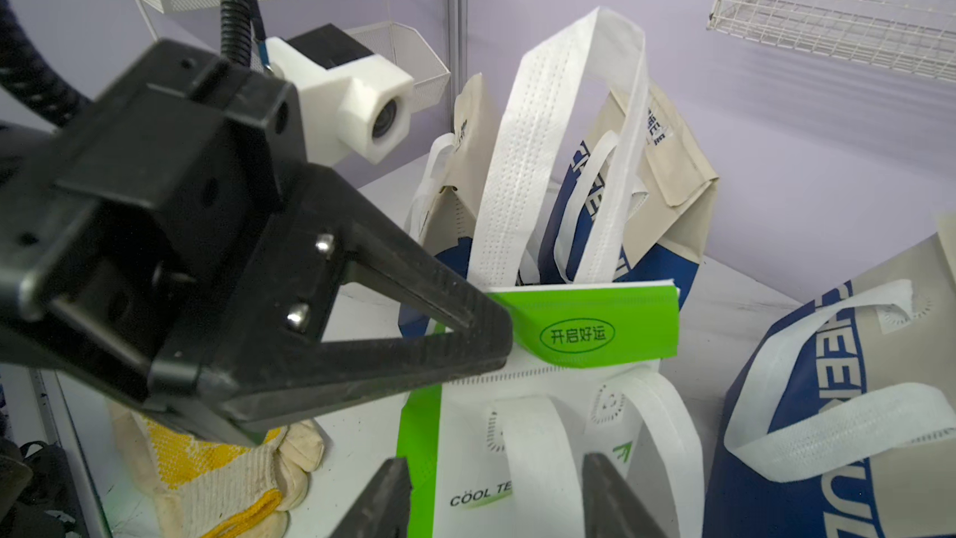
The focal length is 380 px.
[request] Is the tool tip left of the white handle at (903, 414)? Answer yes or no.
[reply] yes
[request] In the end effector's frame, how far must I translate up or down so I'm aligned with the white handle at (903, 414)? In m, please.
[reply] Go 0.059 metres down.
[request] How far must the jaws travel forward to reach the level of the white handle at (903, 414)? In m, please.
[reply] That'd be 0.074 metres.
